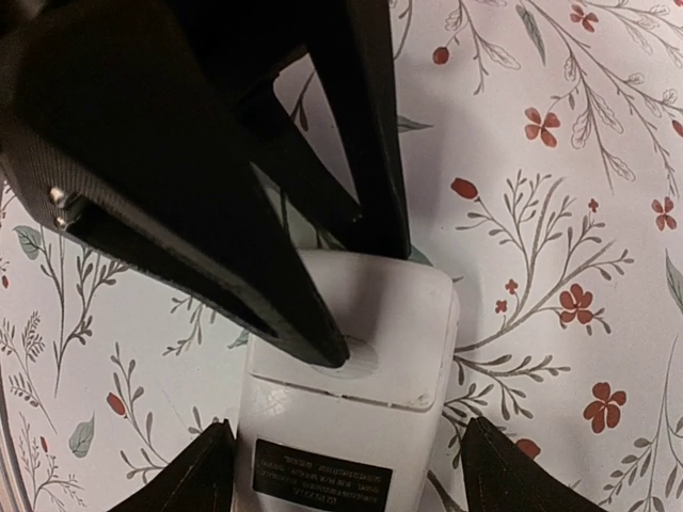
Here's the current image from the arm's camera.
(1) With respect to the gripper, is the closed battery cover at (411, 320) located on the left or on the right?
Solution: right
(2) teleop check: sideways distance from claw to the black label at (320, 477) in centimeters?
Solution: 0.7 cm left
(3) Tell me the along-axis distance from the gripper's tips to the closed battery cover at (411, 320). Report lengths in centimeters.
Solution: approx. 0.8 cm
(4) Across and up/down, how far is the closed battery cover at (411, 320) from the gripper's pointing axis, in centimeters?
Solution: 1.5 cm right, 3.7 cm up
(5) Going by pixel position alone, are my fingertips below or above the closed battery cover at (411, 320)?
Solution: below
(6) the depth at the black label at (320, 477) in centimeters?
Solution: approx. 8.3 cm
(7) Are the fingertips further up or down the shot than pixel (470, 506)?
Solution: up
